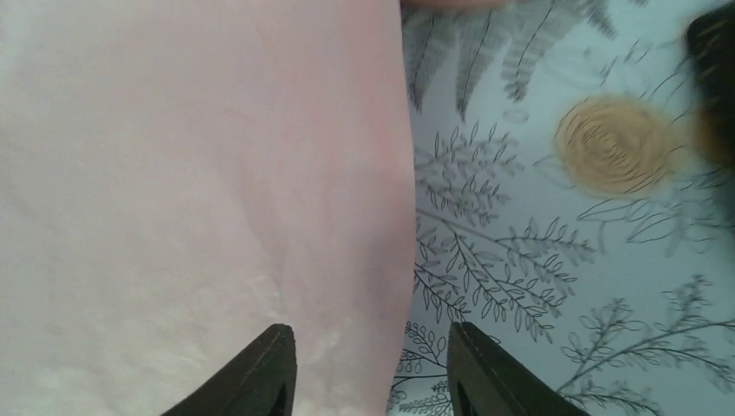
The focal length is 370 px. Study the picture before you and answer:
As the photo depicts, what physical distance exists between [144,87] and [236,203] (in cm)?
8.0

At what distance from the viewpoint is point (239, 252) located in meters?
0.148

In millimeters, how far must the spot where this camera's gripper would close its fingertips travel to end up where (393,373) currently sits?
41

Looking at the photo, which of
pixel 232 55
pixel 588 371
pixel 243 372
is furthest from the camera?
pixel 232 55

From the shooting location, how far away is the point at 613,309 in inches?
4.85

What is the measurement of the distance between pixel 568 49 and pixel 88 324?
0.224 m

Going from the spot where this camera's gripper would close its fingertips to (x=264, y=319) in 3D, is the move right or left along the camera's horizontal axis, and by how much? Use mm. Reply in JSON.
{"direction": "left", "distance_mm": 41}

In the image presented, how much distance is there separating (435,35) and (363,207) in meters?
0.081

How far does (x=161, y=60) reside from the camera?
179 millimetres

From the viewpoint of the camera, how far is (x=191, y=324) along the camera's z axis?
0.145 m

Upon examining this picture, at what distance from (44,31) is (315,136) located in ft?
0.530

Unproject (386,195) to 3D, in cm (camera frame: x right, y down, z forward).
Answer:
(0.7, -0.6, 14.4)

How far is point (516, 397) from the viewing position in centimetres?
5.8

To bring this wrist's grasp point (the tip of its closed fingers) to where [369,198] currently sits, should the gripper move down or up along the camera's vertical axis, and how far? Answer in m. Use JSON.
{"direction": "up", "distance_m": 0.039}

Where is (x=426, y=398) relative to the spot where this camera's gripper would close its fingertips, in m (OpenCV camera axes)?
(0.018, 0.030, 0.031)

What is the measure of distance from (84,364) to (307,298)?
96 mm

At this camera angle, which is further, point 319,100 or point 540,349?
point 319,100

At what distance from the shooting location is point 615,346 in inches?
4.75

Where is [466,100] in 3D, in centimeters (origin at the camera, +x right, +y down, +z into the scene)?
(3.9, -4.4, 14.9)

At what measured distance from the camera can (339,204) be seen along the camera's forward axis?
146mm

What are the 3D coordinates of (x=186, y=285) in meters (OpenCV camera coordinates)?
(-0.073, 0.030, 0.149)

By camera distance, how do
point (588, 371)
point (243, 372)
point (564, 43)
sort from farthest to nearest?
point (564, 43) > point (588, 371) > point (243, 372)

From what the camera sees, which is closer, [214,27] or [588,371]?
[588,371]

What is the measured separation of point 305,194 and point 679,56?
0.497 ft

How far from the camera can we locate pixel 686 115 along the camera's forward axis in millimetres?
133

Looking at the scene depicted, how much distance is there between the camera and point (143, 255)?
15.6 cm
